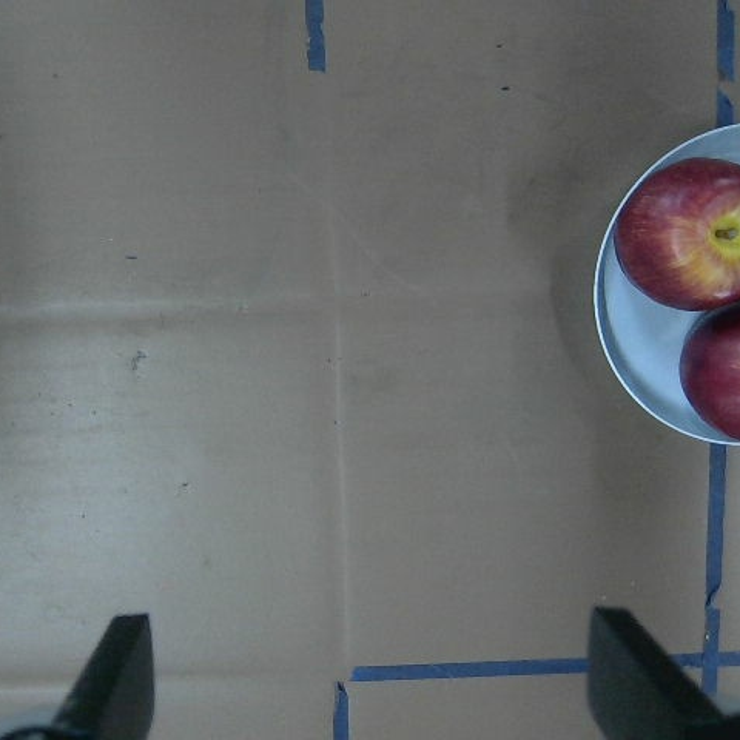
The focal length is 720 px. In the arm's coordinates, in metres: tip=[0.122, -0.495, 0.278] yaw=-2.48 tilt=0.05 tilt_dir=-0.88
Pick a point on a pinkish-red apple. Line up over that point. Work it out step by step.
Pinkish-red apple: at (702, 224)
Where the gripper would land: (337, 441)
Gap right in the image ≈ 0.179 m
Gap up in the image ≈ 0.116 m
Image right, in the arm's axes = (cos(yaw), sin(yaw)) = (cos(-2.48), sin(-2.48)) = (-0.789, -0.614)
Image up, in the arm's axes = (-sin(yaw), cos(yaw)) = (0.614, -0.789)
Move = gap right × image right + gap up × image up = 0.179 × (-0.789, -0.614) + 0.116 × (0.614, -0.789) = (-0.070, -0.201) m
Target = tip + move = (0.122, -0.495) + (-0.070, -0.201) = (0.052, -0.696) m
Distance to move = √((-0.070)² + (-0.201)²) = 0.213 m
Lined up already (within 0.02 m)? 0.213 ≥ 0.02, so no
